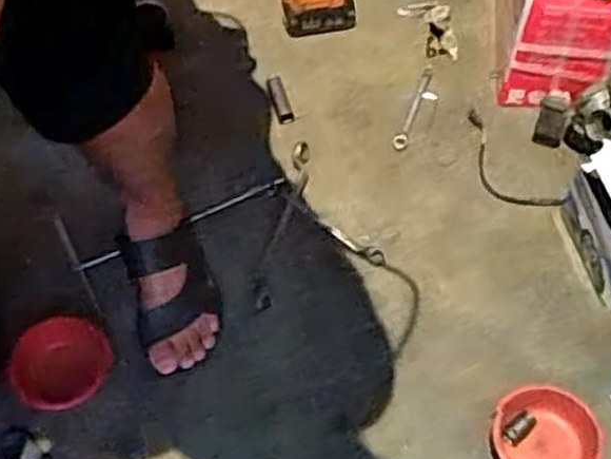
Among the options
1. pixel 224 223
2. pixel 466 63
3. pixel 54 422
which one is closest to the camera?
pixel 54 422

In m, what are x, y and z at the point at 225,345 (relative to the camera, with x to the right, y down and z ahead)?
(-0.103, 0.151, 1.006)

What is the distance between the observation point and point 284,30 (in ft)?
4.27

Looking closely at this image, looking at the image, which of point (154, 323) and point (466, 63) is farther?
point (466, 63)

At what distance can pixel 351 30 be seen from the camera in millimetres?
1303

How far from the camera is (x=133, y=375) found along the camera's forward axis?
0.97 metres

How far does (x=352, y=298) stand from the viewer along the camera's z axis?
102.8cm

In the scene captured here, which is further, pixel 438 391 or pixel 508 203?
pixel 508 203

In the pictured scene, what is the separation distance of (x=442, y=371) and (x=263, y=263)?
10.82 inches

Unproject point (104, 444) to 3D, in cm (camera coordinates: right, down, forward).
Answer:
(-24.4, 26.1, 93.0)

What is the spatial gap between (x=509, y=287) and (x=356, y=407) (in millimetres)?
276

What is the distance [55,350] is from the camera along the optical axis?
38.08 inches

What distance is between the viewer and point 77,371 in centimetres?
96.3

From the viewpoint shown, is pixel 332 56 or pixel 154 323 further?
pixel 332 56

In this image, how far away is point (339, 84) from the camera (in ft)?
4.04

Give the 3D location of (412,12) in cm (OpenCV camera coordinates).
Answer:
(17.5, -35.4, 133.4)

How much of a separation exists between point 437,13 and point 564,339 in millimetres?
590

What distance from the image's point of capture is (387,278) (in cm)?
105.1

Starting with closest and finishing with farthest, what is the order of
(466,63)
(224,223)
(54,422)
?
1. (54,422)
2. (224,223)
3. (466,63)

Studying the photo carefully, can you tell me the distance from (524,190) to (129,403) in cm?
62.2

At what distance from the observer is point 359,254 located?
1067mm

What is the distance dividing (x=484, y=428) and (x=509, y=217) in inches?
12.57

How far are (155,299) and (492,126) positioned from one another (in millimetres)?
565
